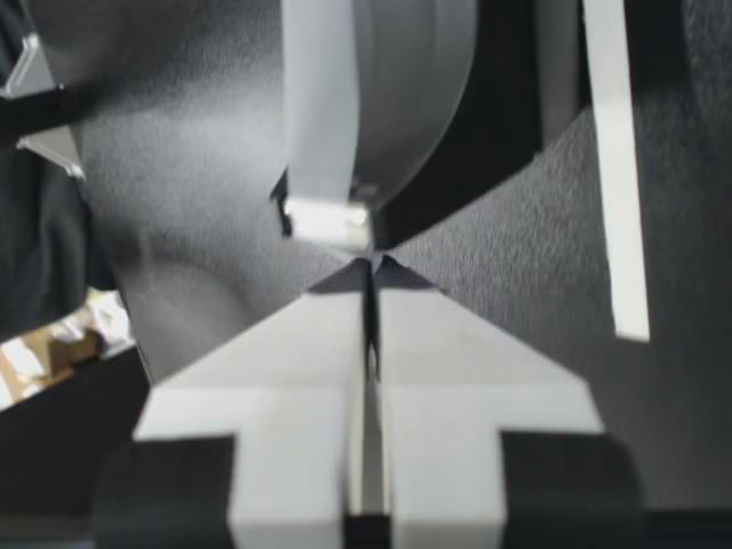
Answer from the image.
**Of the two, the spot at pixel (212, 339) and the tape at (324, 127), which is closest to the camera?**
the tape at (324, 127)

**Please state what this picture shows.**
A blurred close-up shows a gripper with pale and black jaws positioned near a greyish, curved object in front of a dark, textured surface.

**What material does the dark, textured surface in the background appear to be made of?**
It appears to be made of black plastic or coated metal with a finely grained finish.

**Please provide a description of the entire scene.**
The jaws of a gripper extend upward from the bottom of the image, their dark tips meeting near the centre, just below a greyish object with a bright end. Behind them is a dark, grained surface with a narrow pale strip on the right. At the left edge, dark fabric-like material, angular grey pieces and a patch of brown and white clutter are visible.

